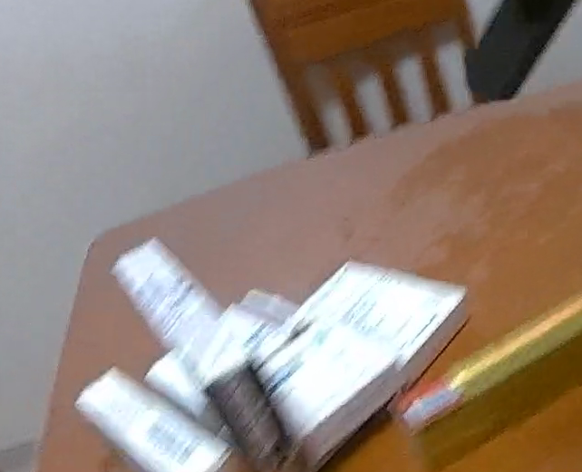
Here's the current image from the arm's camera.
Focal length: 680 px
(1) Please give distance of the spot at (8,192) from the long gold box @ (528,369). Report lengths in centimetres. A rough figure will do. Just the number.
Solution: 118
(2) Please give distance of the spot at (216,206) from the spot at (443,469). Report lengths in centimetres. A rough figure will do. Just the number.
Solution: 42
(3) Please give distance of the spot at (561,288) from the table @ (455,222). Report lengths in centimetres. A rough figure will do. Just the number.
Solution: 12
